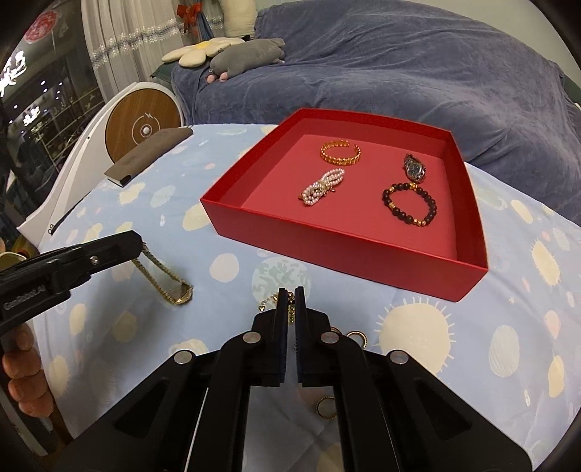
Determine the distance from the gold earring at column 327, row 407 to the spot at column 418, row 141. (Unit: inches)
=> approximately 13.3 in
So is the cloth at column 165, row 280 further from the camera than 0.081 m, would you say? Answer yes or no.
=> yes
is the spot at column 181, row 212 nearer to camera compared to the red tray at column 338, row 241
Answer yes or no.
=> no
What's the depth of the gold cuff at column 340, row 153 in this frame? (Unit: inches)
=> approximately 11.7 in
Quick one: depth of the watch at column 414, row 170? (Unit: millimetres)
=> approximately 239 mm
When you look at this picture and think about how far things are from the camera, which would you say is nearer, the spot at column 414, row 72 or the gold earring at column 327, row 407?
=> the gold earring at column 327, row 407
